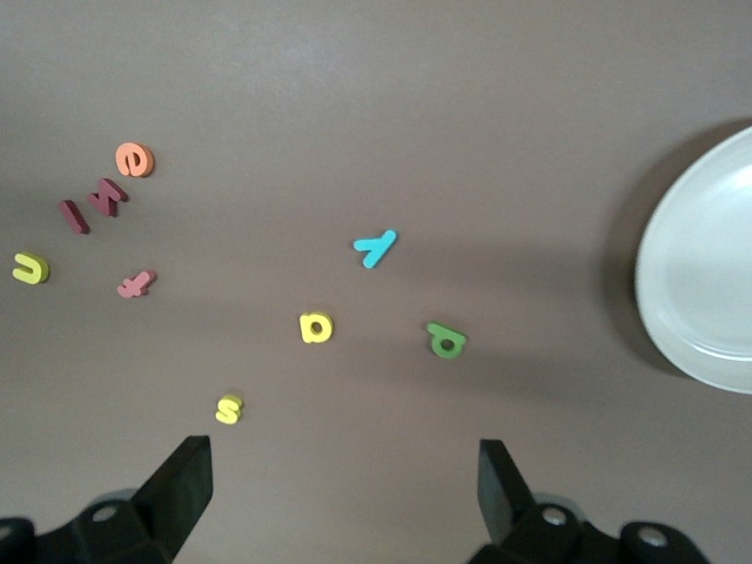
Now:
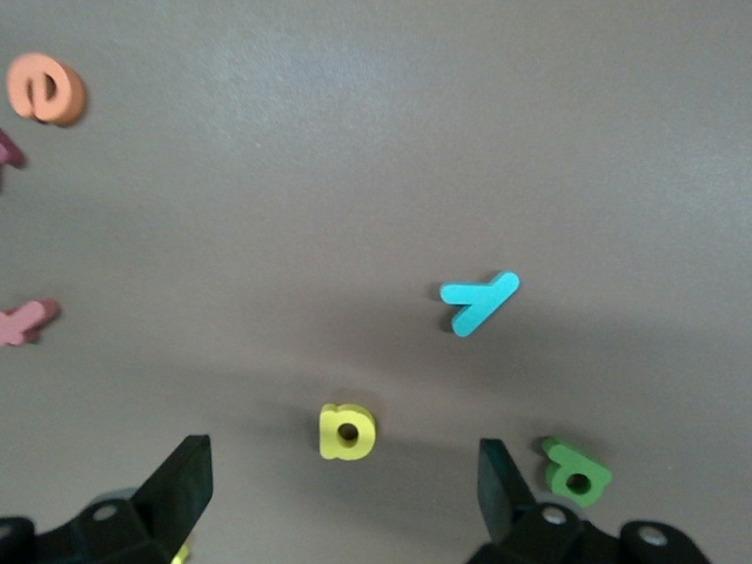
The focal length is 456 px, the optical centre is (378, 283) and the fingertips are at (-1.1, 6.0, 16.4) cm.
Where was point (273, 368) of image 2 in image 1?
[271, 295]
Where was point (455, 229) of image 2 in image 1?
[359, 208]
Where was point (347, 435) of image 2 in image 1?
[316, 328]
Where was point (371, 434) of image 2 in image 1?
[329, 326]
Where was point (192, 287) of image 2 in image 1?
[223, 255]
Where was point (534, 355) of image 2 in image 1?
[413, 274]
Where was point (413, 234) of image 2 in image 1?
[336, 214]
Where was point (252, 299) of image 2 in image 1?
[255, 259]
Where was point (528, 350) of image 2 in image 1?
[409, 272]
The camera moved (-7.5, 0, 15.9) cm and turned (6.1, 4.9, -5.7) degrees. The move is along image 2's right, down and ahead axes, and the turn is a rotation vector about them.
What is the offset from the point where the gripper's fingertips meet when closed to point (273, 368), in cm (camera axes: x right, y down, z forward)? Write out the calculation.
In image 1: (271, 295)
Lens distortion: small
With the camera's turn undone = (271, 295) rotated by (-6.1, -4.9, 5.7) degrees = (225, 332)
Shift in x = 225 - 273 = -48 px
Pixels from centre = 225 - 378 = -153 px
Depth = (focal length * move right - pixels from centre * move ahead) / shift = (456 * (-7.5) - (-153) * 15.9) / (-48) = (-3420 - (-2432.7)) / (-48) = -987.3 / (-48) = 20.6 cm
Right of the camera = (x - centre x) * depth / focal length = (273 - 378) * 20.6 / 456 = -4.7 cm
Down from the camera = (y - centre y) * depth / focal length = (368 - 283) * 20.6 / 456 = 3.8 cm
Offset = (right, down, depth) - fingertips = (-4.7, 3.8, 20.6) - (-1.1, 6.0, 16.4) = (-3.6, -2.2, 4.2) cm
Is that point where the fingertips would close? no
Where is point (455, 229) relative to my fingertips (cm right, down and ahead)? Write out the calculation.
In image 1: (359, 208)
Lens distortion: small
With the camera's turn undone = (359, 208) rotated by (-6.1, -4.9, 5.7) degrees = (325, 253)
Shift in x = 325 - 455 = -130 px
Pixels from centre = 325 - 378 = -53 px
Depth = (focal length * move right - pixels from centre * move ahead) / shift = (456 * (-7.5) - (-53) * 15.9) / (-130) = (-3420 - (-842.7)) / (-130) = -2577.3 / (-130) = 19.8 cm
Right of the camera = (x - centre x) * depth / focal length = (455 - 378) * 19.8 / 456 = 3.3 cm
Down from the camera = (y - centre y) * depth / focal length = (229 - 283) * 19.8 / 456 = -2.3 cm
Offset = (right, down, depth) - fingertips = (3.3, -2.3, 19.8) - (-1.1, 6.0, 16.4) = (4.4, -8.3, 3.4) cm
Is that point where the fingertips would close? no
